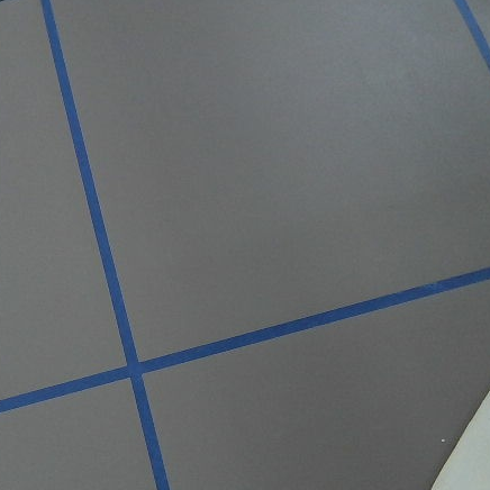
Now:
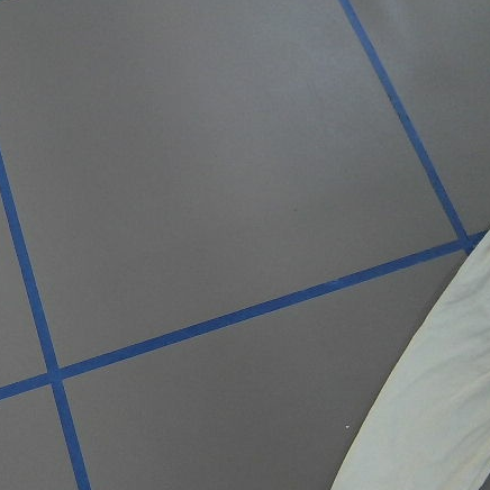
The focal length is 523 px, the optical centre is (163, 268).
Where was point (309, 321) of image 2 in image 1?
[404, 326]
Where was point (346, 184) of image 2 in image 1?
[449, 180]
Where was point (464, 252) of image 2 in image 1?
out of view
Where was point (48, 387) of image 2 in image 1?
[128, 380]
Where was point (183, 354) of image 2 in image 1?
[268, 354]
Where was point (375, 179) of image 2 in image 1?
[481, 175]
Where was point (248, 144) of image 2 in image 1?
[342, 134]
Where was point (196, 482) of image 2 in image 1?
[279, 488]
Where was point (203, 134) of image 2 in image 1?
[294, 122]
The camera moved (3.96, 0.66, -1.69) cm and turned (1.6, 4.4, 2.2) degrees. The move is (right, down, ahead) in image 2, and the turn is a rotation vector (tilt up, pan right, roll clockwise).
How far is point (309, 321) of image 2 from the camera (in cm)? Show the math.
In image 1: (404, 326)
Lens distortion: small
Corrected for the turn = (404, 326) rotated by (-1.6, -4.4, -2.2) degrees = (360, 330)
Parallax in x = 360 - 309 = 51 px
Pixels from centre = 360 - 163 = 197 px
Depth = (focal length * move right - pixels from centre * move ahead) / parallax = (523 * 3.96 - 197 * (-1.69)) / 51 = (2071.08 - (-332.93)) / 51 = 2404.01 / 51 = 47.1 cm
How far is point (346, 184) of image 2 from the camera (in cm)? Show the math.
In image 1: (449, 180)
Lens distortion: small
Corrected for the turn = (449, 180) rotated by (-1.6, -4.4, -2.2) degrees = (395, 188)
Parallax in x = 395 - 346 = 49 px
Pixels from centre = 395 - 163 = 232 px
Depth = (focal length * move right - pixels from centre * move ahead) / parallax = (523 * 3.96 - 232 * (-1.69)) / 49 = (2071.08 - (-392.08)) / 49 = 2463.16 / 49 = 50.3 cm
